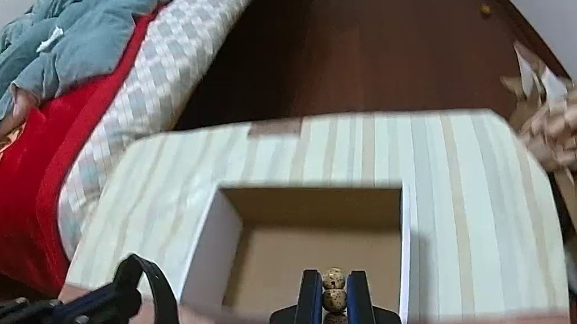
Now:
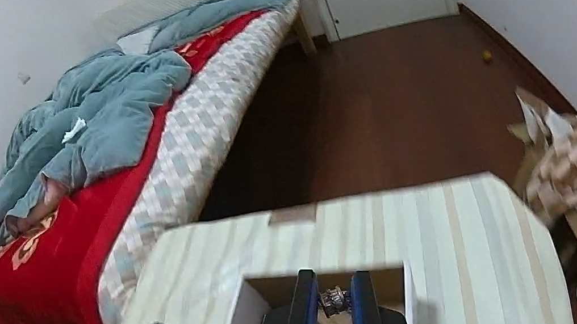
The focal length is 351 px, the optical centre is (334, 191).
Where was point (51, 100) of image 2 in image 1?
[30, 12]
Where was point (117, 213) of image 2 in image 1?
[86, 122]
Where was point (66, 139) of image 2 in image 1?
[41, 48]
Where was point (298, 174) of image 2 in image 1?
[277, 99]
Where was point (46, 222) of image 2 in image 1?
[13, 135]
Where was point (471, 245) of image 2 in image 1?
[468, 179]
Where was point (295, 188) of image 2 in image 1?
[273, 113]
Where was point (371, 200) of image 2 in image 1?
[362, 119]
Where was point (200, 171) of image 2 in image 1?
[178, 80]
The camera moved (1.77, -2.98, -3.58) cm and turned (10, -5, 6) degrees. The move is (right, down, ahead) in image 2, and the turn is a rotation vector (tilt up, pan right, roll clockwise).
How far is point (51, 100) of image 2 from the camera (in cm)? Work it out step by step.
Same point in image 1: (30, 12)
Lens distortion: too large to triangulate
Depth by eye ≈ 114.0 cm
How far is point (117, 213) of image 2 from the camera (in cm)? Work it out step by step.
Same point in image 1: (86, 122)
Lens distortion: too large to triangulate
Depth by eye ≈ 57.1 cm
